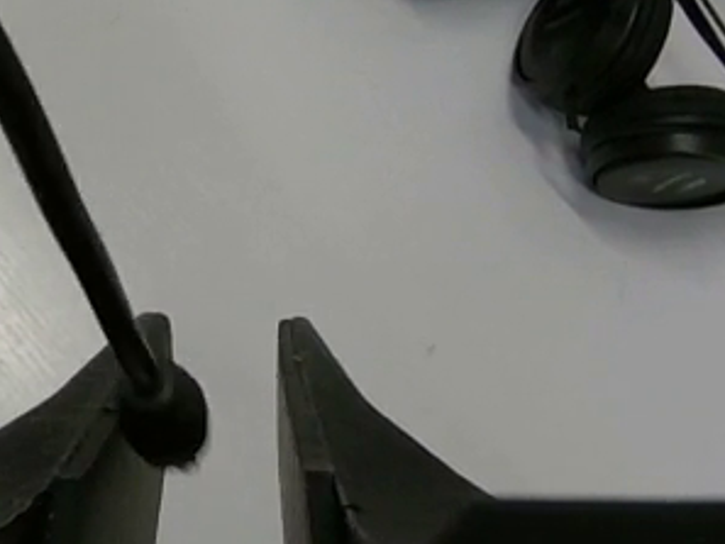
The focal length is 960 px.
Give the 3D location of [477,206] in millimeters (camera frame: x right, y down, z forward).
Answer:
(48, -28, 414)

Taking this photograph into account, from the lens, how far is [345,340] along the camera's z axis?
379 millimetres

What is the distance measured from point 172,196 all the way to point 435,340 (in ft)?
0.393

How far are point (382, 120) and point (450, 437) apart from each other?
0.134m

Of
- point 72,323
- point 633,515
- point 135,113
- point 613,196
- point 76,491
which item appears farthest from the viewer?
point 613,196

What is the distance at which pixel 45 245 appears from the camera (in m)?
0.347

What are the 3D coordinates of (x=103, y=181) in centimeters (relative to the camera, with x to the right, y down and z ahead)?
(-10.0, -3.5, 36.1)

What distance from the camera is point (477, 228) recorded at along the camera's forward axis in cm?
41.1

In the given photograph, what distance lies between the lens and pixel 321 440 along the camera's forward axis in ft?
0.317

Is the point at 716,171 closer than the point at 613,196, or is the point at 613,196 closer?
the point at 716,171

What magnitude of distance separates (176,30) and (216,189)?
0.070m

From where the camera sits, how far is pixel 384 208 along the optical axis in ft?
1.308

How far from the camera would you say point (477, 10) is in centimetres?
43.9

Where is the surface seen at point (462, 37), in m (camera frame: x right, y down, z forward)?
(0.044, -0.106, 0.433)

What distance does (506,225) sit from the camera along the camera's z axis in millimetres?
416

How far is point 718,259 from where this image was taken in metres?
0.449

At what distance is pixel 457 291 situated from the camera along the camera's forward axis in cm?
40.1

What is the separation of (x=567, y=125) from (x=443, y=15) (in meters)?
0.075

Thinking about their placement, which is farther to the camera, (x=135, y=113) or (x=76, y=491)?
(x=135, y=113)

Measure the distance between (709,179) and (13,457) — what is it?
0.364m

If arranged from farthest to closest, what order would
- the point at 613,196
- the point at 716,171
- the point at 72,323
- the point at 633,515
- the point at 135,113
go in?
the point at 613,196 → the point at 716,171 → the point at 135,113 → the point at 72,323 → the point at 633,515

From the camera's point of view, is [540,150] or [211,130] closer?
[211,130]

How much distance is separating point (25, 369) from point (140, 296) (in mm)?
50
